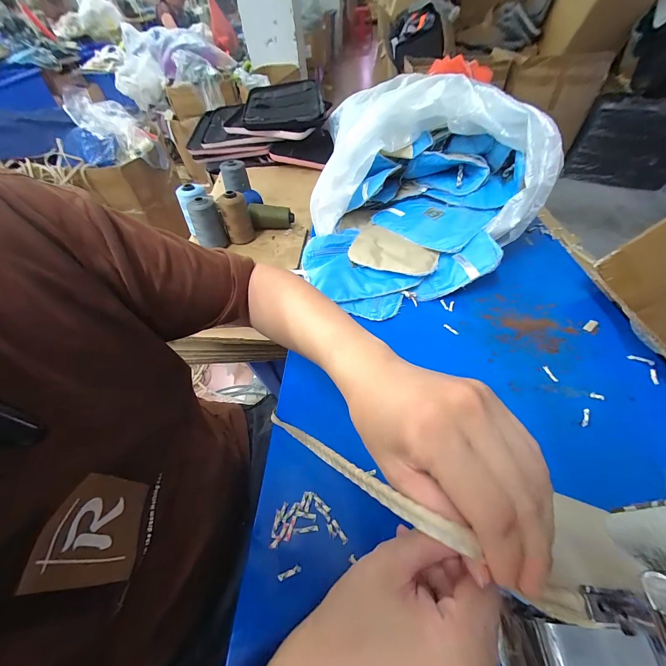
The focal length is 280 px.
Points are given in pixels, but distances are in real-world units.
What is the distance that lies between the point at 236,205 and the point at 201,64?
2054 millimetres

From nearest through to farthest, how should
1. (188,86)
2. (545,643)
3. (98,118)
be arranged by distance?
(545,643) < (98,118) < (188,86)

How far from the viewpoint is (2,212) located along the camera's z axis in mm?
179

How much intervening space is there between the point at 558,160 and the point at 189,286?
1.928 feet

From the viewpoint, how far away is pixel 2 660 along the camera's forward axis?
0.535ft

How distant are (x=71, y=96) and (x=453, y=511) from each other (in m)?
1.929

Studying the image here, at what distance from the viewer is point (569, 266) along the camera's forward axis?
0.583m

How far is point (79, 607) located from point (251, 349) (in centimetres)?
42.7

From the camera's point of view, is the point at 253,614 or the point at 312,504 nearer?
the point at 253,614

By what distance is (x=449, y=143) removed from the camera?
59.6cm

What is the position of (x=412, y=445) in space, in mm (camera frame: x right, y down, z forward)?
(38, 53, 134)

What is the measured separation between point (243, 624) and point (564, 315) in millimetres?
603

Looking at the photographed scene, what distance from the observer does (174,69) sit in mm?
2004

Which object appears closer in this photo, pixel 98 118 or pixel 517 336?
pixel 517 336

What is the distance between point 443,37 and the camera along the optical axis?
1889 millimetres

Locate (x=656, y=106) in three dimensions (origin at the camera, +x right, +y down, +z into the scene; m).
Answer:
(1.929, -1.348, 1.684)

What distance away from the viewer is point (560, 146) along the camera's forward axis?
0.452 m

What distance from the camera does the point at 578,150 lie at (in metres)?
1.915

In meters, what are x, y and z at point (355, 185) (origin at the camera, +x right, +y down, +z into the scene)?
(0.047, -0.302, 0.582)

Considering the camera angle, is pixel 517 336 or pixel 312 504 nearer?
pixel 312 504

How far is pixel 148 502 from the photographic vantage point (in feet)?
0.879

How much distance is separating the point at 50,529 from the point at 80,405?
82 mm

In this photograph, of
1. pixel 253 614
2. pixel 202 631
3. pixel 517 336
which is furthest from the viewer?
pixel 517 336
